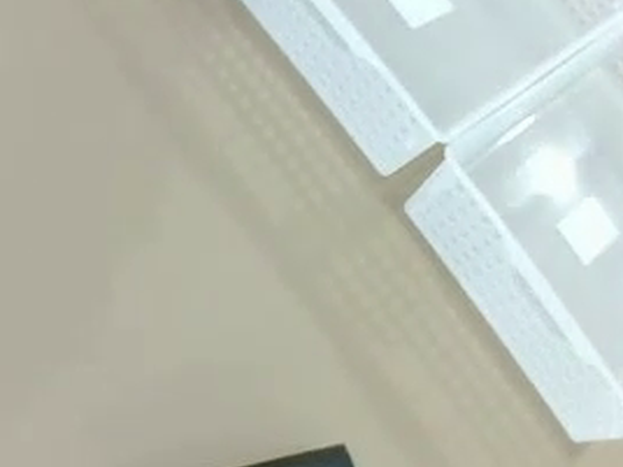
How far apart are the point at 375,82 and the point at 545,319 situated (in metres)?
0.169

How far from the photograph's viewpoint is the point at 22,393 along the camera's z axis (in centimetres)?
40.2

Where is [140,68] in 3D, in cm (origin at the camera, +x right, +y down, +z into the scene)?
(-10.2, -10.2, 50.1)

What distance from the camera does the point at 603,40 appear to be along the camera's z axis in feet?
1.945

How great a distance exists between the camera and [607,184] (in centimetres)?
62.8

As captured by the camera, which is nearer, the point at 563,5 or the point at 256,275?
the point at 256,275

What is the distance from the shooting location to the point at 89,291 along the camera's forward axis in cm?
43.6

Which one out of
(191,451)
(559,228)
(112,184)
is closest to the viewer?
(191,451)

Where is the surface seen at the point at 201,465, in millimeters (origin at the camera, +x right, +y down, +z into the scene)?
(-56, 121, 425)

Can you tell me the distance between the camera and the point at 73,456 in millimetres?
400

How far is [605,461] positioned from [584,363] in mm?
109

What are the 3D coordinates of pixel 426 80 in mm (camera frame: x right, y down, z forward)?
(82, -109, 588)

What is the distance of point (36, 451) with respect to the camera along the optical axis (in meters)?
0.394

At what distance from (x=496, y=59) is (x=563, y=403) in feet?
0.872

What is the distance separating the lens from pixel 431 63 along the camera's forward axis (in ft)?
1.956

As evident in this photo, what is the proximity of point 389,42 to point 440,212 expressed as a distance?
0.145 meters

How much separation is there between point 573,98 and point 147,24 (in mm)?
339

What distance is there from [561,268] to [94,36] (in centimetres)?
34.9

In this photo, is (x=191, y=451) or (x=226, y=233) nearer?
(x=191, y=451)

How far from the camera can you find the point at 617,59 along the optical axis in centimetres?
66.4

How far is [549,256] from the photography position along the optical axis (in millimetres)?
575

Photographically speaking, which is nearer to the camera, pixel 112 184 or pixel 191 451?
pixel 191 451

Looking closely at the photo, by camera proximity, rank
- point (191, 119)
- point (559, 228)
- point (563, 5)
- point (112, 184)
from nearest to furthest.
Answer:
point (112, 184) → point (191, 119) → point (559, 228) → point (563, 5)
